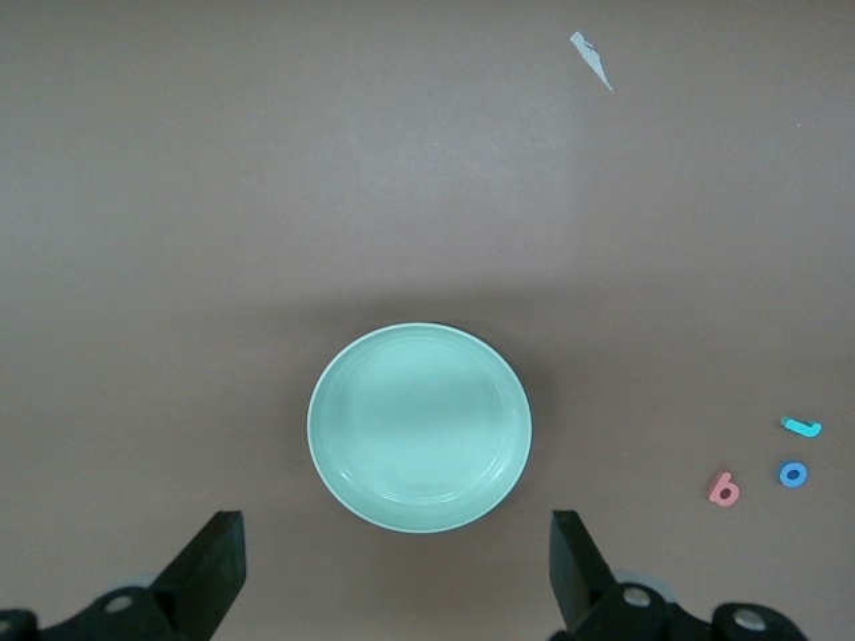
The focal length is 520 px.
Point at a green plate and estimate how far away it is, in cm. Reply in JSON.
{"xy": [420, 417], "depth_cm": 47.6}
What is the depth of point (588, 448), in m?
0.485
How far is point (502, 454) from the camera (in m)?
0.476
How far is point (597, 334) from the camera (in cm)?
46.4
